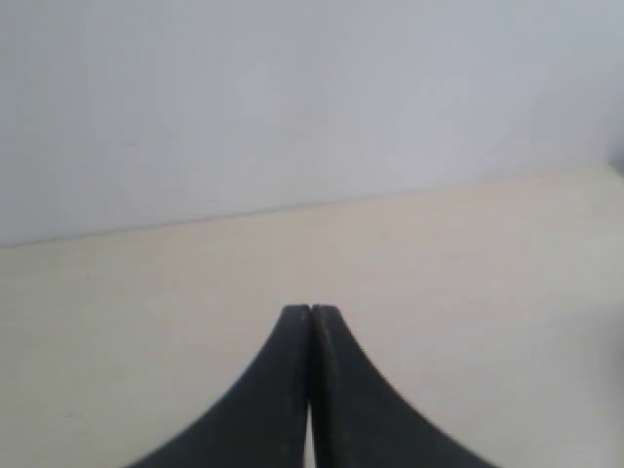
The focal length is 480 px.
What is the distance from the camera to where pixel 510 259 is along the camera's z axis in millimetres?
704

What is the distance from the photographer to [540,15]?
24.50 inches

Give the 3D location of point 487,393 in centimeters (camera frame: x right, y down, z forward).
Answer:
(19.0, 19.5, 52.0)

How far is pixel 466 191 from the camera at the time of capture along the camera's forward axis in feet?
2.709

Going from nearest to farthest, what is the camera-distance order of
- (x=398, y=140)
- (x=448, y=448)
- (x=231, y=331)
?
(x=448, y=448) < (x=231, y=331) < (x=398, y=140)

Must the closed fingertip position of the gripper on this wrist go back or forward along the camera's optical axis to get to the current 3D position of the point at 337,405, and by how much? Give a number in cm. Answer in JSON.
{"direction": "back", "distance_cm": 4.5}

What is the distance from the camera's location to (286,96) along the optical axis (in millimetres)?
563

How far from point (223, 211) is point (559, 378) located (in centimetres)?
45.3

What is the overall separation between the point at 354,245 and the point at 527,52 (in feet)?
1.155

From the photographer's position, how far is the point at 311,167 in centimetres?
65.3

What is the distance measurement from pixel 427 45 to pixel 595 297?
0.416 meters

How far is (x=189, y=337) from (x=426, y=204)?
0.440 metres

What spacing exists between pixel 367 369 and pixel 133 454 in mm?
404

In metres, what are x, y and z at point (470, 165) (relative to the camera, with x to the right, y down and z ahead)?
(0.258, -0.076, 0.775)

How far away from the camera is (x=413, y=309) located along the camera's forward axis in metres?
0.597

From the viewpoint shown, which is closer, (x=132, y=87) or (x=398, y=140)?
(x=132, y=87)

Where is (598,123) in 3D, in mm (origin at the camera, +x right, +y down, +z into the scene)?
(490, -151, 825)

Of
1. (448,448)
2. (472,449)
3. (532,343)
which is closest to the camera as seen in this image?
(448,448)

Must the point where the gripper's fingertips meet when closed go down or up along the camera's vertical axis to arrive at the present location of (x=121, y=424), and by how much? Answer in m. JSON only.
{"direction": "down", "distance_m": 0.156}

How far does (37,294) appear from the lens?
0.523m

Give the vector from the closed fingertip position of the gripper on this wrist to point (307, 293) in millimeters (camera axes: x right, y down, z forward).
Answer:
(-5, 68, 468)

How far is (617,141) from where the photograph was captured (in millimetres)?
884

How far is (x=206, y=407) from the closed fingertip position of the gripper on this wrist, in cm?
38.1

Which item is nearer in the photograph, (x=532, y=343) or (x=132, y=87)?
(x=132, y=87)

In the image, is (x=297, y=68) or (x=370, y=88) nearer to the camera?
(x=297, y=68)

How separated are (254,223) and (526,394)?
0.390 meters

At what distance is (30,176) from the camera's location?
0.514 m
